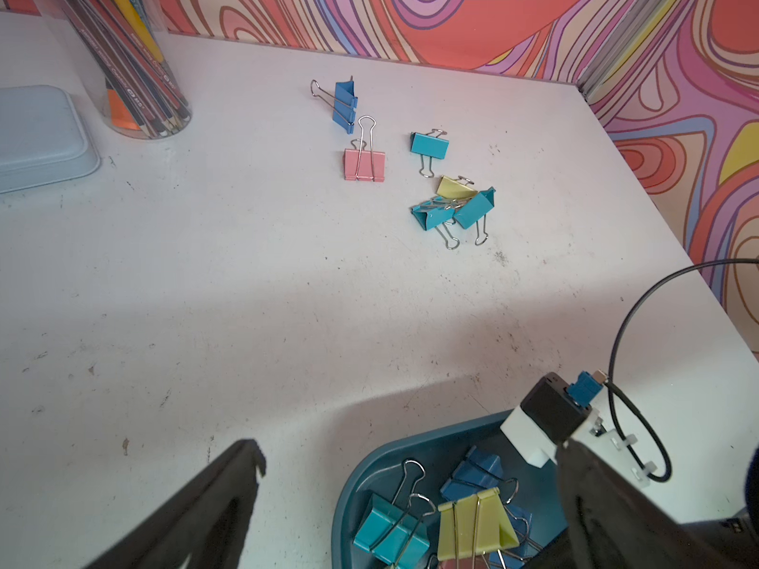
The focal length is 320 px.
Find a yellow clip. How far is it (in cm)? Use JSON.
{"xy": [487, 534], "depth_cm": 21.8}
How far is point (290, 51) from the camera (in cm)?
47.5
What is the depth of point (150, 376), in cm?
25.5
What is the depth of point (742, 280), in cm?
54.4
